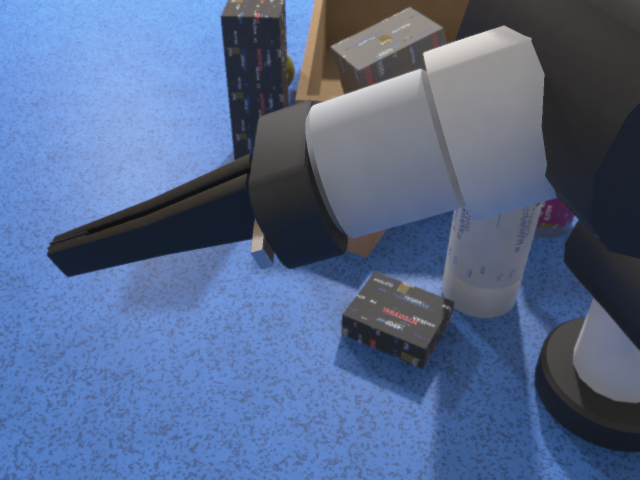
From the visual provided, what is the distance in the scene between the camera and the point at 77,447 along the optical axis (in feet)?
1.833

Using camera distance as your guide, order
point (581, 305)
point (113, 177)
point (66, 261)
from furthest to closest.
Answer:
1. point (113, 177)
2. point (581, 305)
3. point (66, 261)

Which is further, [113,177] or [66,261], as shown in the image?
[113,177]

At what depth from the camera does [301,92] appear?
2.534 feet

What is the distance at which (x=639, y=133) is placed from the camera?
21.2cm

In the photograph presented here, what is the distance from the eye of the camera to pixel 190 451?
1.824 ft

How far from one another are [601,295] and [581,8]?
321 mm

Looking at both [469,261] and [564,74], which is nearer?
[564,74]

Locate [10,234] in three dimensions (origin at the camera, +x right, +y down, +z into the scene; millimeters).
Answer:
(-351, -6, 766)

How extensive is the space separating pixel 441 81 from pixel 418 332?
0.395 m

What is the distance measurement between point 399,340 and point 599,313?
17.3cm

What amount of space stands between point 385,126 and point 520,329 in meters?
0.451

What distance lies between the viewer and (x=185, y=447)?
0.559 meters

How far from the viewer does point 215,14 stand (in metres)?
1.246

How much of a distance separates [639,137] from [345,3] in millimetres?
932

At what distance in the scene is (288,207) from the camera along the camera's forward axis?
26.6 cm

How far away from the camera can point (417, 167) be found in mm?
261

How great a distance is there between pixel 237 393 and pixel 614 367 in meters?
0.315

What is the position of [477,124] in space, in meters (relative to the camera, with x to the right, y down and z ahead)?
(0.058, -0.042, 0.247)

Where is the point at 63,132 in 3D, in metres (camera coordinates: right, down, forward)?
(-0.354, -0.149, 0.933)

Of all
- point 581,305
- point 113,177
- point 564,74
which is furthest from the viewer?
point 113,177

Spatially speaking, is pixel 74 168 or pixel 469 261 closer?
pixel 469 261

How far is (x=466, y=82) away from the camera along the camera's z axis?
249 millimetres
